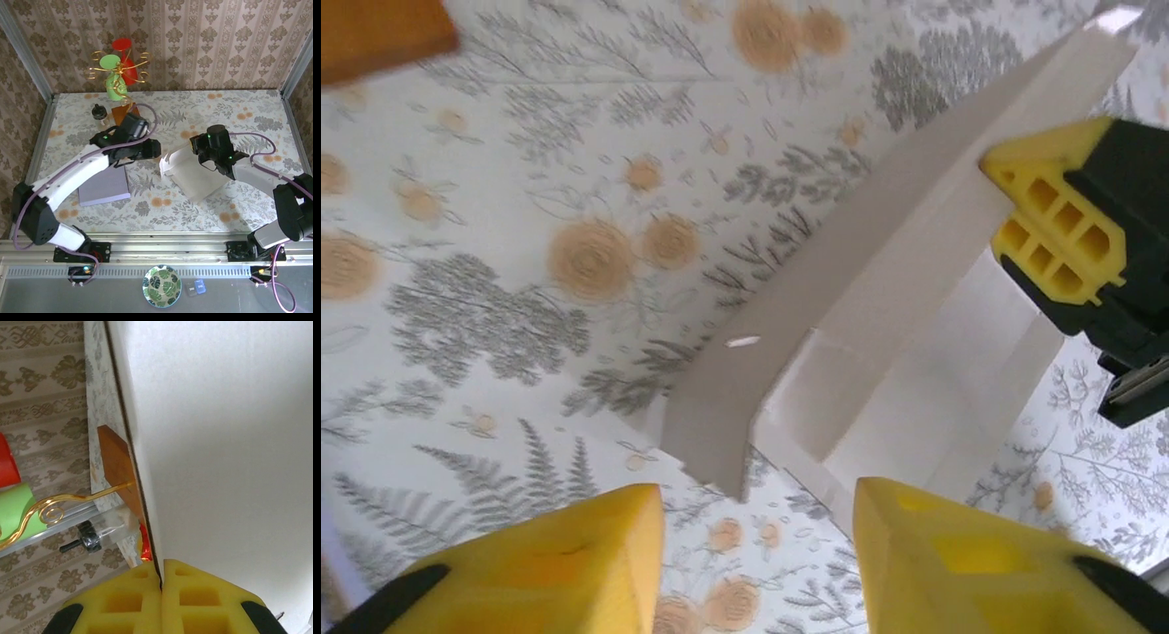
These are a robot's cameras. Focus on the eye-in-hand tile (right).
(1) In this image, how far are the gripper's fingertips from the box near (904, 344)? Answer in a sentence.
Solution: The box near (904, 344) lies roughly 0.082 m from the fingertips.
